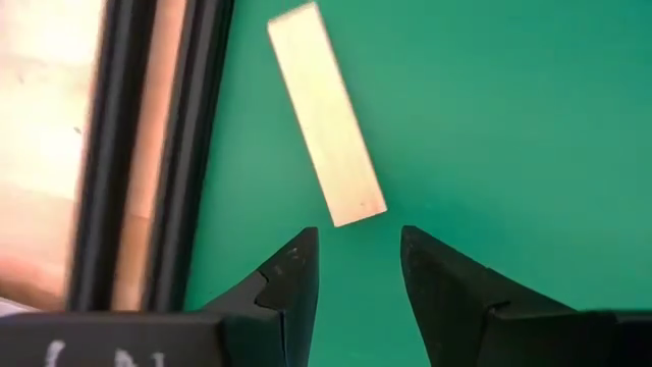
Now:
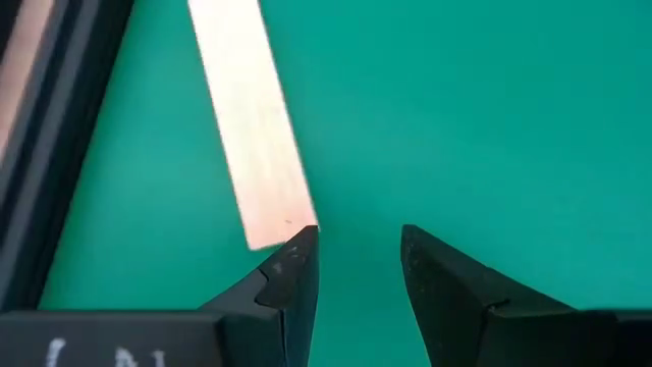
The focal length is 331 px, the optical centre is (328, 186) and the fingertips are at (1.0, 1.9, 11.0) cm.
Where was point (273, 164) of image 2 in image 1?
[345, 156]
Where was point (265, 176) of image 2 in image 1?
[340, 167]
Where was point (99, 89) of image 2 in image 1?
[212, 104]
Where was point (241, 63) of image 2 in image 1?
[316, 76]
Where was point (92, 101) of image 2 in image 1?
[208, 114]
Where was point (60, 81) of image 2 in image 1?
[189, 104]
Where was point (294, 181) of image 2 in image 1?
[364, 170]
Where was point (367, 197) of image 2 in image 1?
[427, 179]
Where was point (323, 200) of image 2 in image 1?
[391, 182]
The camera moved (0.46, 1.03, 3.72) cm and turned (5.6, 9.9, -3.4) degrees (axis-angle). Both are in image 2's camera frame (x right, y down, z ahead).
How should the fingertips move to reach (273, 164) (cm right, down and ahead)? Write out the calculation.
Match in image 1: (345, 156)
Lens distortion: small
With the camera's turn undone = (345, 156) rotated by (-5.6, -9.9, 3.4) degrees = (288, 188)
Parallax in y = 188 − 164 = 24 px
Pixels from centre = 188 − 186 = 2 px
Depth = (focal length × move down − pixels from centre × move ahead) / parallax = (331 × 1.03 − 2 × 3.72) / 24 = (340.93 − 7.44) / 24 = 333.49 / 24 = 13.9 cm
Right of the camera = (x − centre x) × depth / focal length = (273 − 328) × 13.9 / 331 = -2.3 cm
Down from the camera = (y − centre y) × depth / focal length = (164 − 186) × 13.9 / 331 = -0.9 cm
From the fingertips = (right, down, depth) − fingertips = (-2.3, -0.9, 13.9) − (1.0, 1.9, 11.0) = (-3.3, -2.8, 2.9) cm
Between the fingers? no
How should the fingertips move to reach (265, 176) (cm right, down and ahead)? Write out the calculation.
Match in image 1: (340, 167)
Lens distortion: small
With the camera's turn undone = (340, 167) rotated by (-5.6, -9.9, 3.4) degrees = (283, 198)
Parallax in y = 198 − 176 = 22 px
Pixels from centre = 198 − 186 = 12 px
Depth = (focal length × move down − pixels from centre × move ahead) / parallax = (331 × 1.03 − 12 × 3.72) / 22 = (340.93 − 44.64) / 22 = 296.29 / 22 = 13.5 cm
Right of the camera = (x − centre x) × depth / focal length = (265 − 328) × 13.5 / 331 = -2.6 cm
Down from the camera = (y − centre y) × depth / focal length = (176 − 186) × 13.5 / 331 = -0.4 cm
From the fingertips = (right, down, depth) − fingertips = (-2.6, -0.4, 13.5) − (1.0, 1.9, 11.0) = (-3.6, -2.3, 2.5) cm
Between the fingers? no
